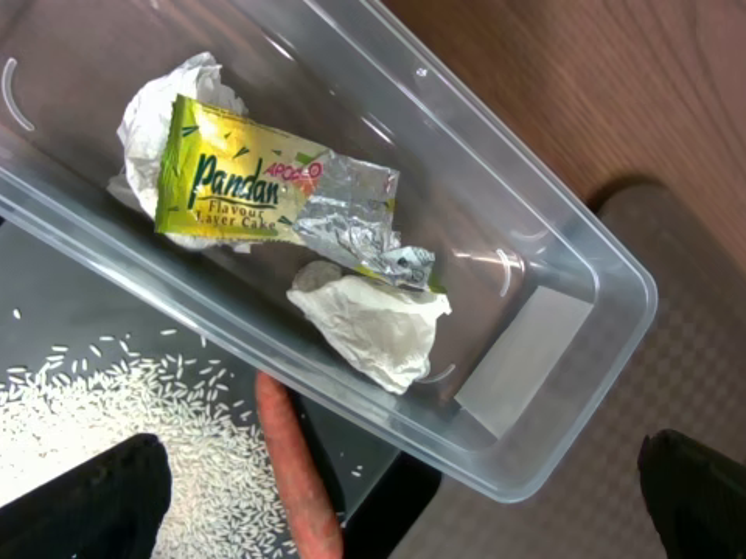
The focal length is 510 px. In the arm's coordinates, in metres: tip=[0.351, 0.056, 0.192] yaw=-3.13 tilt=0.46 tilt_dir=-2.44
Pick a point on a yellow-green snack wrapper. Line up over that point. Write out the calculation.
Yellow-green snack wrapper: pixel (240, 170)
Going straight down, the gripper lands at: (271, 285)
Offset right in the image ≈ -0.016 m
Offset up in the image ≈ 0.060 m
Image right, in the arm's axes = (cos(yaw), sin(yaw)) = (cos(-3.13), sin(-3.13)) = (-1.000, -0.012)
Image up, in the arm's axes = (-sin(yaw), cos(yaw)) = (0.012, -1.000)
Move = offset right * image right + offset up * image up = -0.016 * (-1.000, -0.012) + 0.060 * (0.012, -1.000) = (0.017, -0.060) m
New position = tip + move = (0.351, 0.056) + (0.017, -0.060) = (0.368, -0.004) m
Length of the move = sqrt(0.017^2 + (-0.060)^2) = 0.062 m
Lined up already (within 0.02 m)? 0.062 >= 0.02, so no
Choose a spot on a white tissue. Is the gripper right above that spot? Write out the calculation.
White tissue: pixel (372, 317)
Going straight down, the gripper lands at: (271, 285)
Offset right in the image ≈ 0.046 m
Offset up in the image ≈ -0.014 m
Image right, in the arm's axes = (cos(yaw), sin(yaw)) = (cos(-3.13), sin(-3.13)) = (-1.000, -0.012)
Image up, in the arm's axes = (-sin(yaw), cos(yaw)) = (0.012, -1.000)
Move = offset right * image right + offset up * image up = 0.046 * (-1.000, -0.012) + (-0.014) * (0.012, -1.000) = (-0.046, 0.013) m
New position = tip + move = (0.351, 0.056) + (-0.046, 0.013) = (0.305, 0.069) m
Length of the move = sqrt((-0.046)^2 + 0.013^2) = 0.048 m
Lined up (within 0.02 m)? 0.048 >= 0.02, so no
